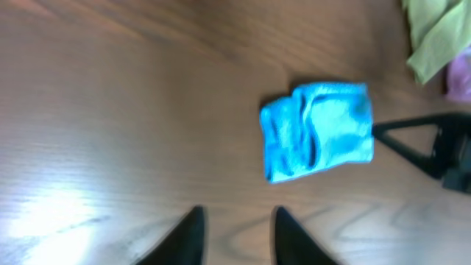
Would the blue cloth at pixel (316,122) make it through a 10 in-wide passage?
Yes
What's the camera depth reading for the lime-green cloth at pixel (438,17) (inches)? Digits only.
16.4
